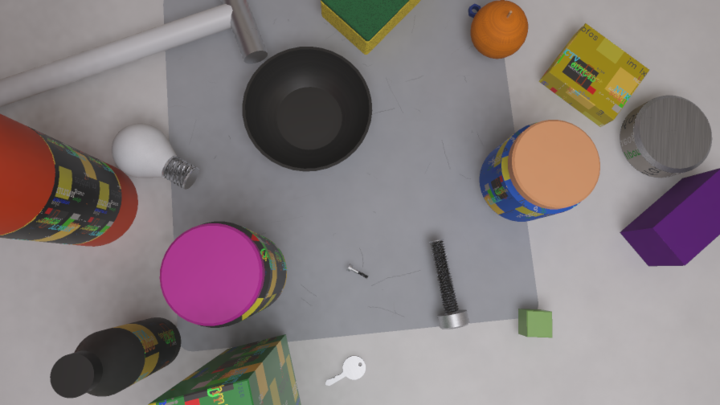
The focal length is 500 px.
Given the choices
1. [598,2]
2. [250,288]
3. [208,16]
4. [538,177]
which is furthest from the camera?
[598,2]

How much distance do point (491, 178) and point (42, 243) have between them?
46.4cm

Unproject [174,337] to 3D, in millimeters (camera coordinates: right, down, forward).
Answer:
(-182, 133, 489)

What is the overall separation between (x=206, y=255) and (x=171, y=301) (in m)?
0.041

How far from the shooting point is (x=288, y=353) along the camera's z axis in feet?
1.620

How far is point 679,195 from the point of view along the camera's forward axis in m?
0.511

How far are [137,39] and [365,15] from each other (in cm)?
23.9

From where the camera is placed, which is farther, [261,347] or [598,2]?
[598,2]

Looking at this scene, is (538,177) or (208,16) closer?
(538,177)

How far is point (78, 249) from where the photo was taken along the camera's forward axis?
0.516m

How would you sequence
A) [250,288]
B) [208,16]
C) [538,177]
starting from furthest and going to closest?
1. [208,16]
2. [538,177]
3. [250,288]

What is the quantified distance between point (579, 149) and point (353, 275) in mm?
250

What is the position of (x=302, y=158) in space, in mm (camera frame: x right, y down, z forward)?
(-60, -46, 523)

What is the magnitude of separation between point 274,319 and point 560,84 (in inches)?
15.51

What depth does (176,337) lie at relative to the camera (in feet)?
1.621

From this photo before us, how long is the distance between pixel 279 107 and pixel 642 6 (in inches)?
17.18

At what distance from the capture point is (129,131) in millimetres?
481

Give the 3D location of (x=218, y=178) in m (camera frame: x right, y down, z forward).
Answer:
(-0.151, -0.025, 0.530)

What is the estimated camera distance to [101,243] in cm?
50.4

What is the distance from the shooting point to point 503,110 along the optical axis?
553 mm

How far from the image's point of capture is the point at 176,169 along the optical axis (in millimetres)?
491

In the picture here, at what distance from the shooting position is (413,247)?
0.529 metres
